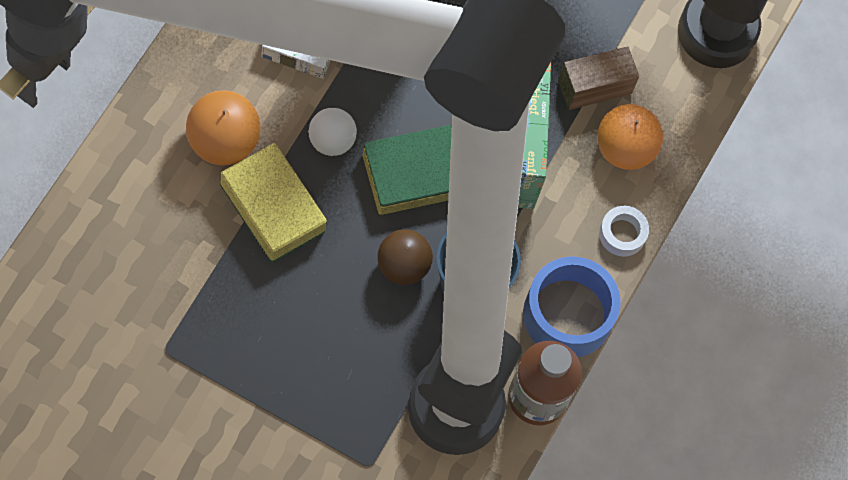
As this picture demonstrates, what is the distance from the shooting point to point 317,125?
96.19 inches

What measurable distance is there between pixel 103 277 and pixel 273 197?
191mm

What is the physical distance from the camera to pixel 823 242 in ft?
11.530

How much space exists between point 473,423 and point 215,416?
275 millimetres

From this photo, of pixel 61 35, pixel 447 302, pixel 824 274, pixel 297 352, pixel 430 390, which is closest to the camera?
pixel 61 35

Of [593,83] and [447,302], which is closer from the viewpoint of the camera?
[447,302]

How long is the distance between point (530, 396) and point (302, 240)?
29.2 centimetres

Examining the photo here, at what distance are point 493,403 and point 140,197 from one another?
0.456 m

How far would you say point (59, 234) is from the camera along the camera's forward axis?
242.4 cm

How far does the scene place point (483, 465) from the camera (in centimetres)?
238.0

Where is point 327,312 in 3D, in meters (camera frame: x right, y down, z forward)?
(-0.099, 0.074, 2.419)

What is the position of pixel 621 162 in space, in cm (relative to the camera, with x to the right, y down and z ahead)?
(20.6, -8.1, 247.0)

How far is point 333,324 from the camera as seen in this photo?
2.415m

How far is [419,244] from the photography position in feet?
7.864

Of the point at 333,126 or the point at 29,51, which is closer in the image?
the point at 29,51

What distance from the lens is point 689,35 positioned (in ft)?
8.318

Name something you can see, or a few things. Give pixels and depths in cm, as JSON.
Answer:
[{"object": "ball", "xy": [405, 257], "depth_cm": 238.9}]

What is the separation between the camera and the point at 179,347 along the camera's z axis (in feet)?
7.844
